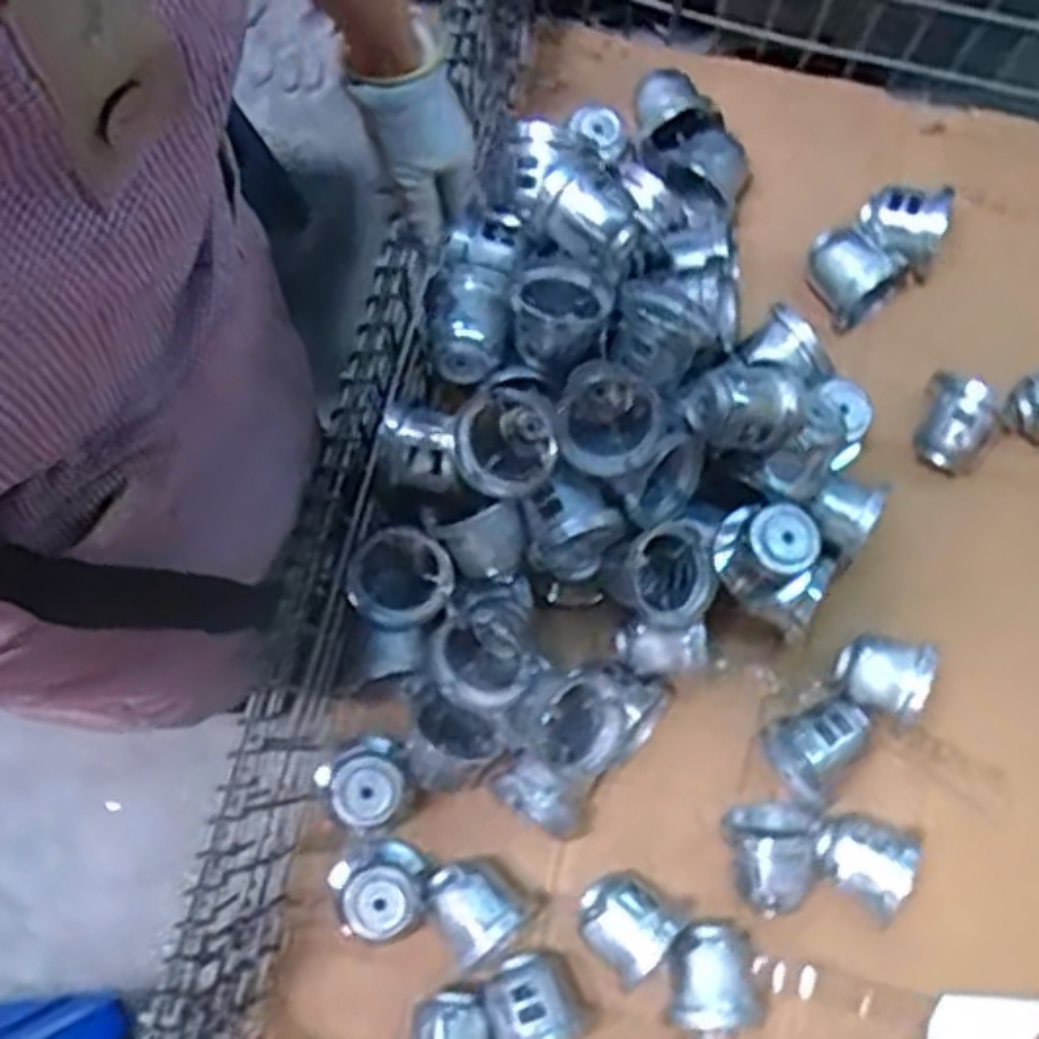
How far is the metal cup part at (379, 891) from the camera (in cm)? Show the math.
Edges: (382, 839), (381, 943)
True size ≈ 9.4 cm
Size in the image = √((382 − 381)² + (943 − 839)²) = 104 px
Focal length ≈ 1100 px
Distance = focal length × true size ÷ size in the image = 1100 × 9.4 ÷ 104 = 99.4 cm
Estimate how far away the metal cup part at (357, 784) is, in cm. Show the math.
Edges: (327, 807), (408, 764)
True size ≈ 8.4 cm
Size in the image = √((408 − 327)² + (807 − 764)²) = 92 px
Distance = focal length × true size ÷ size in the image = 1100 × 8.4 ÷ 92 = 100.4 cm
